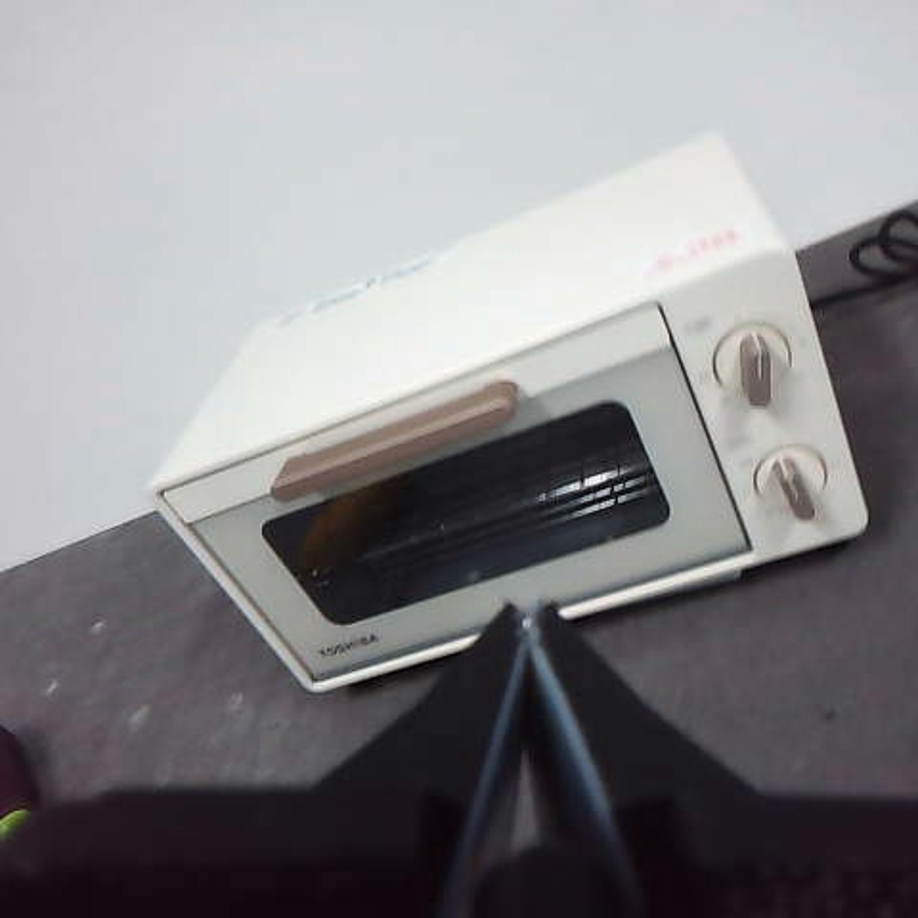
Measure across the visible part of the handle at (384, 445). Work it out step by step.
Actual span ≈ 13.7 cm
Endpoints: (272, 487), (516, 397)
Span in pixels = √((516 − 272)² + (487 − 397)²) = 260 px
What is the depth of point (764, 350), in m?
0.40
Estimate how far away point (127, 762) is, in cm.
61.8
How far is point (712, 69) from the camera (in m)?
0.76
